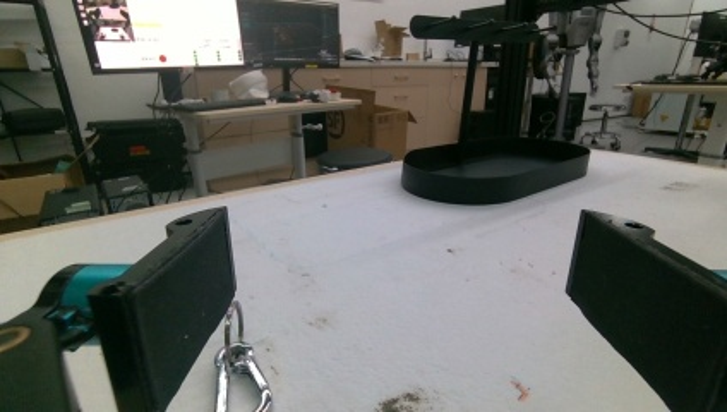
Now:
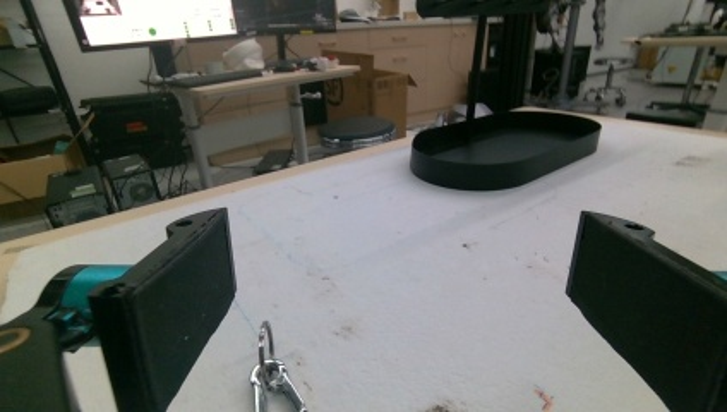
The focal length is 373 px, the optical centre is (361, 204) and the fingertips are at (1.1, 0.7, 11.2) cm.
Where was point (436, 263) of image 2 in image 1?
[419, 265]
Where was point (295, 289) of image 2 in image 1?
[274, 283]
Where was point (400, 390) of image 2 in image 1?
[370, 377]
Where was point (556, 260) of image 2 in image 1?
[541, 265]
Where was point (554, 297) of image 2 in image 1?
[537, 298]
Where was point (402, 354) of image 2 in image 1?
[376, 345]
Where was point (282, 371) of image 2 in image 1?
[248, 354]
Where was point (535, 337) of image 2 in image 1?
[515, 333]
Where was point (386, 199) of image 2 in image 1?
[374, 209]
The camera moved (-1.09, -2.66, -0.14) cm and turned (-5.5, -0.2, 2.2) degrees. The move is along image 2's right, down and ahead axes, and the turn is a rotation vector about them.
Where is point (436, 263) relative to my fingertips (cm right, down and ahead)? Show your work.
Same point in image 1: (419, 265)
Lens distortion: small
Corrected for the turn = (419, 265) rotated by (5.5, 0.2, -2.2) degrees = (421, 226)
Parallax in y = 226 - 263 = -37 px
Pixels from centre = 226 - 204 = 22 px
Depth = (focal length · move down - pixels from centre · move ahead) / parallax = (373 · (-2.66) - 22 · (-0.14)) / (-37) = (-992.18 - (-3.08)) / (-37) = -989.1 / (-37) = 26.7 cm
Right of the camera = (x - centre x) · depth / focal length = (436 - 361) · 26.7 / 373 = 5.4 cm
Down from the camera = (y - centre y) · depth / focal length = (263 - 204) · 26.7 / 373 = 4.2 cm
From the fingertips = (right, down, depth) - fingertips = (5.4, 4.2, 26.7) - (1.1, 0.7, 11.2) = (4.3, 3.5, 15.5) cm
Between the fingers? no
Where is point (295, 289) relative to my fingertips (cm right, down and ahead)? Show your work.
Same point in image 1: (274, 283)
Lens distortion: small
Corrected for the turn = (274, 283) rotated by (5.5, 0.2, -2.2) degrees = (279, 249)
Parallax in y = 249 - 289 = -40 px
Pixels from centre = 249 - 204 = 45 px
Depth = (focal length · move down - pixels from centre · move ahead) / parallax = (373 · (-2.66) - 45 · (-0.14)) / (-40) = (-992.18 - (-6.3)) / (-40) = -985.88 / (-40) = 24.6 cm
Right of the camera = (x - centre x) · depth / focal length = (295 - 361) · 24.6 / 373 = -4.4 cm
Down from the camera = (y - centre y) · depth / focal length = (289 - 204) · 24.6 / 373 = 5.6 cm
From the fingertips = (right, down, depth) - fingertips = (-4.4, 5.6, 24.6) - (1.1, 0.7, 11.2) = (-5.5, 4.9, 13.4) cm
Between the fingers? no
